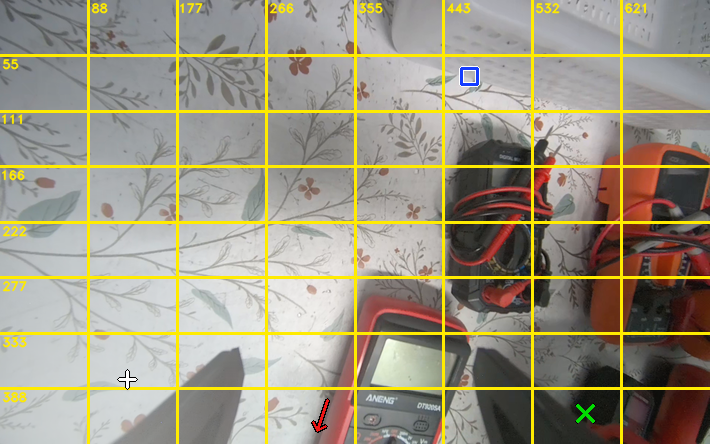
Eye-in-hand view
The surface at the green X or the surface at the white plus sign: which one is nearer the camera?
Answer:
the surface at the white plus sign
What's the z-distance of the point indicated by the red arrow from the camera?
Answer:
19.6 centimeters
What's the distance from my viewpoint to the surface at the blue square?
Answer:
19.5 centimeters
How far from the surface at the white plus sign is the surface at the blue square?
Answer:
31.2 centimeters
